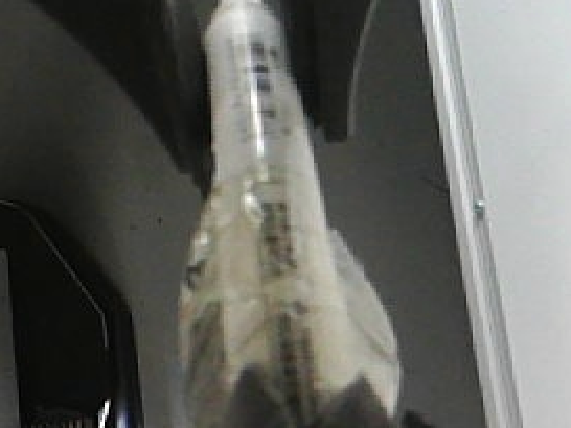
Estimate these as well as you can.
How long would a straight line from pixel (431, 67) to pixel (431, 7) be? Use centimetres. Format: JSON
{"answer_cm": 3}
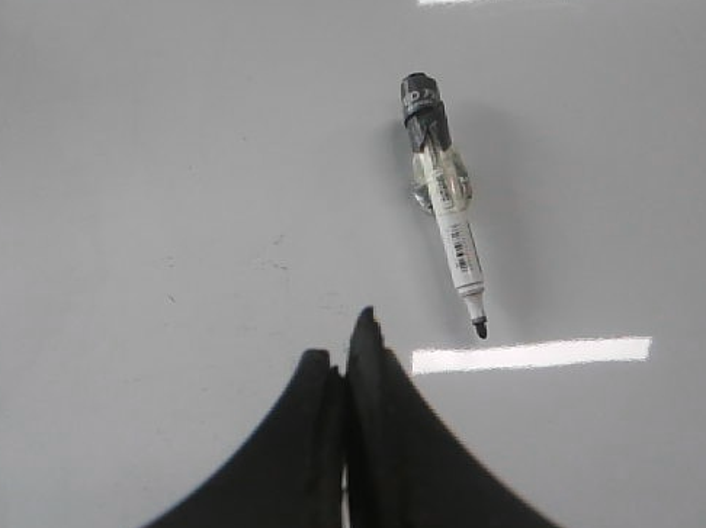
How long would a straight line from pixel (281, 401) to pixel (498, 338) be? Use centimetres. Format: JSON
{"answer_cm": 28}
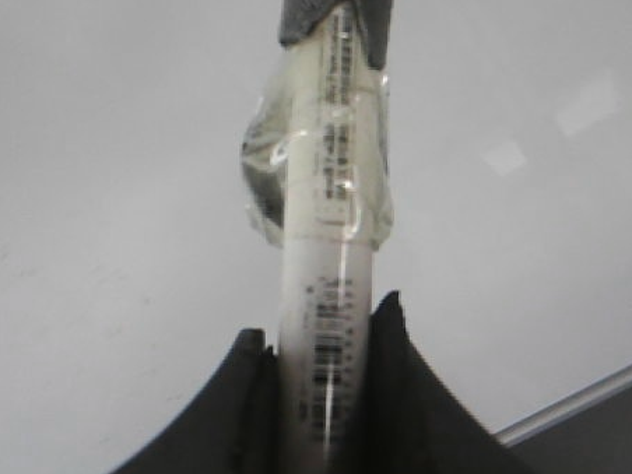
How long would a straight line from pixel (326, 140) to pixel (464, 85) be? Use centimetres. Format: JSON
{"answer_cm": 21}
